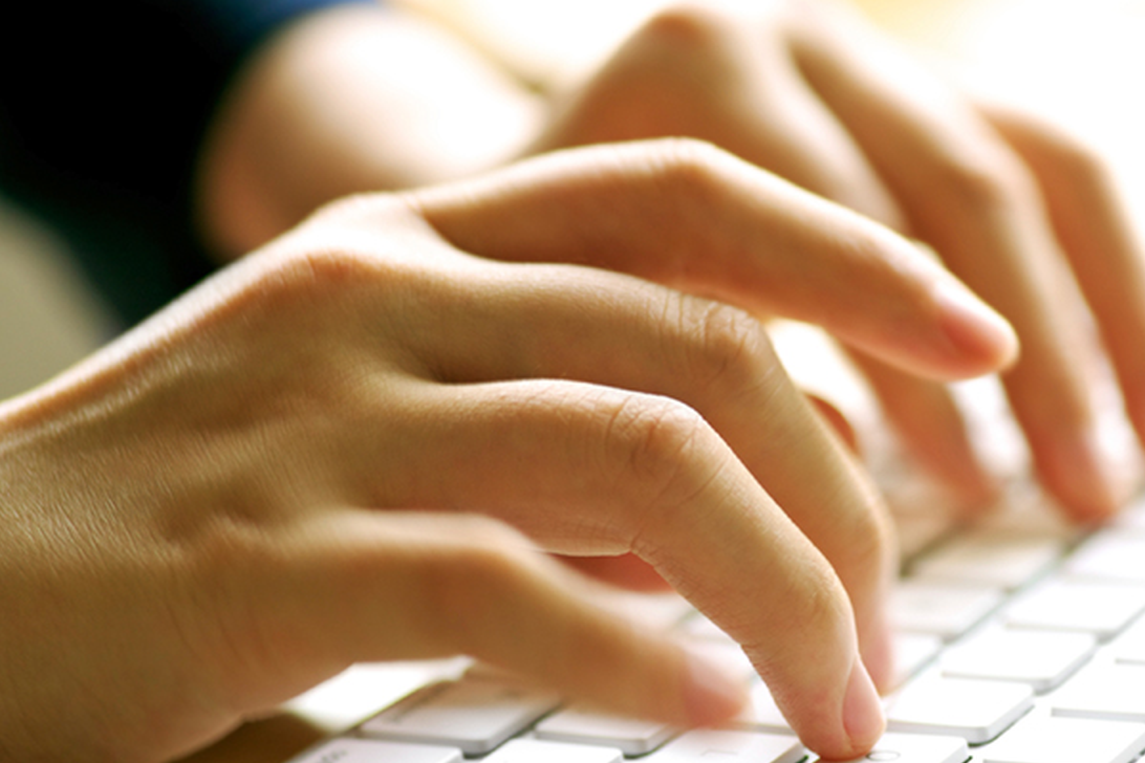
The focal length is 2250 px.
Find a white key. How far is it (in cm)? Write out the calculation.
Position in the image: (463, 716)
Edges: (362, 727), (557, 702)
Size in pixels = √((557 − 362)² + (727 − 702)²) = 197 px
Real size ≈ 1.7 cm
Distance from the camera = focal length × real size ÷ size in pixels = 2250 × 1.7 ÷ 197 = 19.4 cm
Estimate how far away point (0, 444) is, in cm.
19.6
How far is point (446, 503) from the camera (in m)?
0.19
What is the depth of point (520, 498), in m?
0.19
